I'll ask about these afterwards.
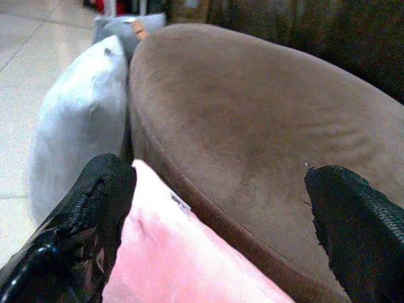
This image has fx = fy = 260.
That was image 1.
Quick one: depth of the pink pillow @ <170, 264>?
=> 8.3 inches.
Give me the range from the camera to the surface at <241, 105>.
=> 12.8 inches.
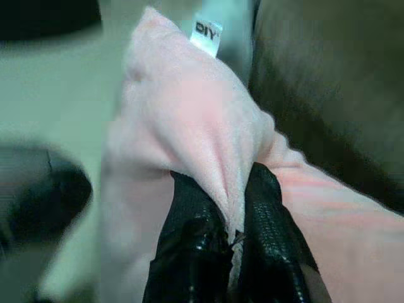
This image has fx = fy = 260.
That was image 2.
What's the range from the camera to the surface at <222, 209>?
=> 2.5 inches.
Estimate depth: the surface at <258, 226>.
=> 2.4 inches.
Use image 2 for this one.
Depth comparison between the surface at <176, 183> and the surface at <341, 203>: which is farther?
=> The surface at <341, 203>.
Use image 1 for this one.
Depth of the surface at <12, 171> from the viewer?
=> 26.6 inches.
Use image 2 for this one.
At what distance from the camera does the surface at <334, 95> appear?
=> 8.5 inches.
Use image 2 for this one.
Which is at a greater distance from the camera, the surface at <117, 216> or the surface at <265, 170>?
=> The surface at <117, 216>.
